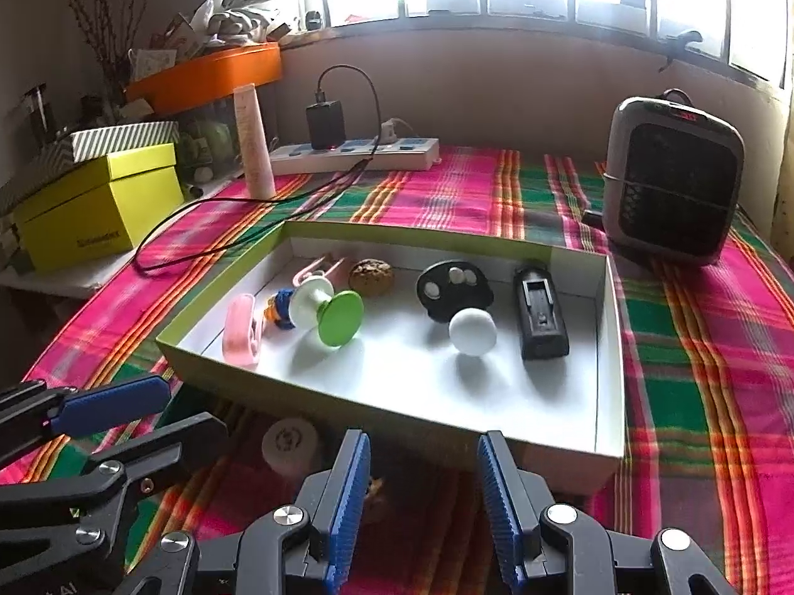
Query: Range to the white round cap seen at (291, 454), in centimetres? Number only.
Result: 15.4
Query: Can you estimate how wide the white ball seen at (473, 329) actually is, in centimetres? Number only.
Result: 2.5
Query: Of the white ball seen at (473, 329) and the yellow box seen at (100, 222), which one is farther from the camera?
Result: yellow box
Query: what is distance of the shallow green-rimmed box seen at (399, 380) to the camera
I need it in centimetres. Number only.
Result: 20.2
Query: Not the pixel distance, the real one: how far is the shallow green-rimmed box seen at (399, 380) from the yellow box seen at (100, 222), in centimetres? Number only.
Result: 45.0
